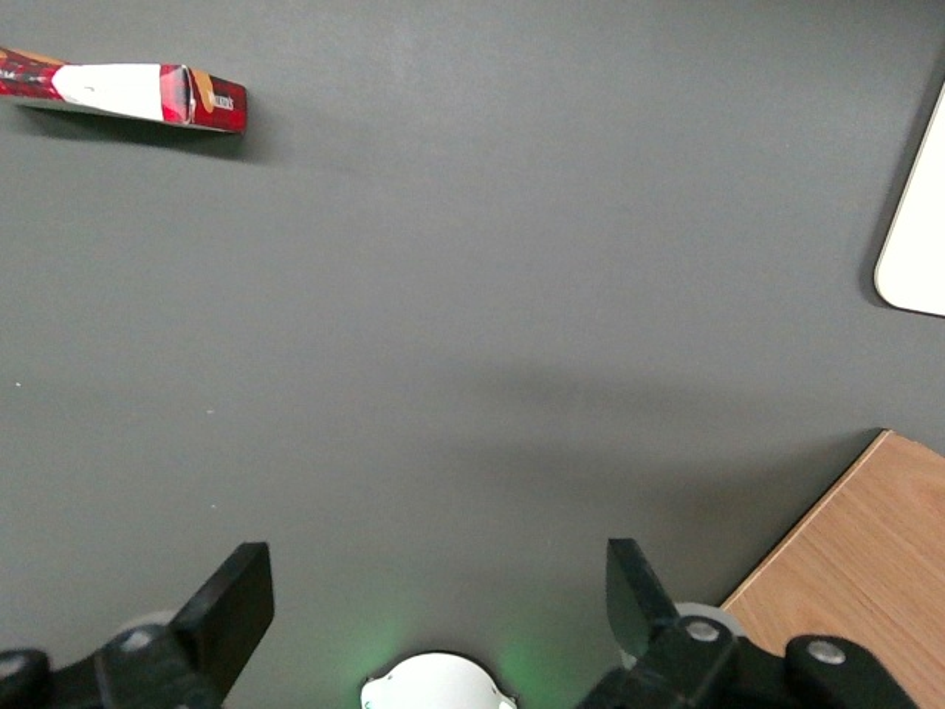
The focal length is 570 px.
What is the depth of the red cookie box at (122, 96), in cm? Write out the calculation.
Real size ≈ 3.9 cm
Edges: (120, 117), (126, 63)
Size in the image = sqrt((126 - 120)^2 + (117 - 63)^2) = 54 px
Depth = focal length * real size / size in the image = 570 * 3.9 / 54 = 41.2 cm
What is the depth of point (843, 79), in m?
0.498
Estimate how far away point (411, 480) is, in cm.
61.2
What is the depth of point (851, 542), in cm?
53.2
